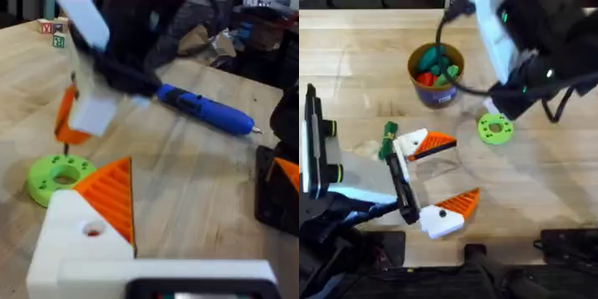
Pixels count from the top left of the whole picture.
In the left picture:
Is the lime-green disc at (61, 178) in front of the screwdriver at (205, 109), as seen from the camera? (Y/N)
Y
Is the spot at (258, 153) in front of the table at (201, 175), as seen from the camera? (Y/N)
N
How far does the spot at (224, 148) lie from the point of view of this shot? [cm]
56.1 cm
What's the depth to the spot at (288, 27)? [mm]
1850 mm
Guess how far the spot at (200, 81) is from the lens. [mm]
816 mm
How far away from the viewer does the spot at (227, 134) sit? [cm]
60.6 cm
